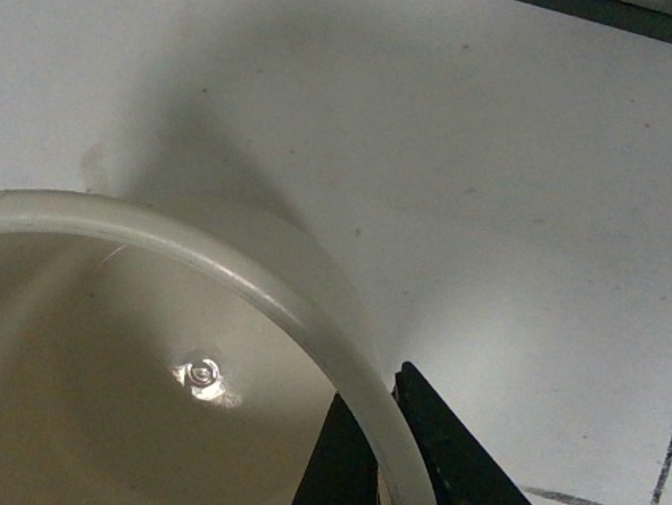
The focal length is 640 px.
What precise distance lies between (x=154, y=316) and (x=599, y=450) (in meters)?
0.12

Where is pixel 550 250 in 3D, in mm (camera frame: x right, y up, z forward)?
(56, 1, 168)

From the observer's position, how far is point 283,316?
0.07m

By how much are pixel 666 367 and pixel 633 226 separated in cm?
3.9

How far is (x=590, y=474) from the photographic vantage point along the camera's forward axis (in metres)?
0.17

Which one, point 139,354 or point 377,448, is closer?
point 377,448

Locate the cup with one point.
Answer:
[34, 418]

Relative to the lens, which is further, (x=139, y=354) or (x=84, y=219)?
(x=139, y=354)

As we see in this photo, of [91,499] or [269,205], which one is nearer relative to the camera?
[91,499]

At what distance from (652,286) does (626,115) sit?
0.149 ft

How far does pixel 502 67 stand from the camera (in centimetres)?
16.4

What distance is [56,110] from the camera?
0.534ft

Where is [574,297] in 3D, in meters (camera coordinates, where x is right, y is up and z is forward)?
(0.062, -0.012, 0.170)

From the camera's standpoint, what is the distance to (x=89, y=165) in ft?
0.54

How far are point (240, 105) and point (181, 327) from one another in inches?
2.33

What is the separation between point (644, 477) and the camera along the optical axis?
0.17m

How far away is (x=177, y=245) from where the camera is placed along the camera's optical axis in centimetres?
7.0

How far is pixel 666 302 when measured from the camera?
170 mm
